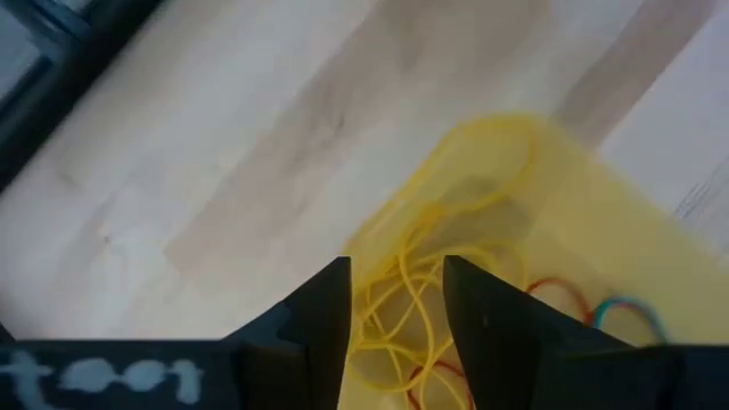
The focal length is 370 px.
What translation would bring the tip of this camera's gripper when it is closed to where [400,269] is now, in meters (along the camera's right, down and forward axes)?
(0.006, 0.010, 0.069)

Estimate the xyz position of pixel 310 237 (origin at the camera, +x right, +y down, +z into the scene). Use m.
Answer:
(-0.028, 0.014, 0.185)

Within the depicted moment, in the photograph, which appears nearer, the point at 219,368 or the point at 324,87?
the point at 219,368

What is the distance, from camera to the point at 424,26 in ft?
0.621

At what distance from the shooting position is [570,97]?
17.9cm

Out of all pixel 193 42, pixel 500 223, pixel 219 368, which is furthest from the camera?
pixel 193 42

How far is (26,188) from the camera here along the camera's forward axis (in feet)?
0.666

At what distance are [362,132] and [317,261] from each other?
6.9 cm

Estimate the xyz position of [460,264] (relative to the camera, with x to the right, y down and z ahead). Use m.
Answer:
(0.025, 0.015, 0.098)

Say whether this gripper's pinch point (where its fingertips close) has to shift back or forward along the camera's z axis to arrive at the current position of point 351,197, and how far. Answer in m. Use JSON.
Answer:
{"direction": "forward", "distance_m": 0.075}

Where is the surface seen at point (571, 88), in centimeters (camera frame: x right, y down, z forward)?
(10.0, -5.9, 17.9)

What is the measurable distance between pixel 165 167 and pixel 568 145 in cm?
20.6

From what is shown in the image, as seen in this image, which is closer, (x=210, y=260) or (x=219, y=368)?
(x=219, y=368)

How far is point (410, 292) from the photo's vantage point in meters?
0.177

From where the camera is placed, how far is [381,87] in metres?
0.189

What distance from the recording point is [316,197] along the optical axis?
187 millimetres

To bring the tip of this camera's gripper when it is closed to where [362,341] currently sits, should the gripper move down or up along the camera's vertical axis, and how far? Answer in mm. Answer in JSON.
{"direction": "down", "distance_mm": 45}

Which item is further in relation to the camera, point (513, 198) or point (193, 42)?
point (193, 42)

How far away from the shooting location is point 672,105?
6.85 inches

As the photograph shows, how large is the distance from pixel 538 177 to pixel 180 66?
0.196 meters

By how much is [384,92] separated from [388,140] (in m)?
0.025

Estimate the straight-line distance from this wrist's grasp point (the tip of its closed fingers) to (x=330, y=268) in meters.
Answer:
0.024

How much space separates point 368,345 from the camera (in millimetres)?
177

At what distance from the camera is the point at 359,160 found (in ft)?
0.611

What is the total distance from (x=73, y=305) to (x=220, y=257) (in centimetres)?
8.5

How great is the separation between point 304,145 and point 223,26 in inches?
3.23

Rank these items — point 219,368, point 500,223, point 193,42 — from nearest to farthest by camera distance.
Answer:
point 219,368 → point 500,223 → point 193,42
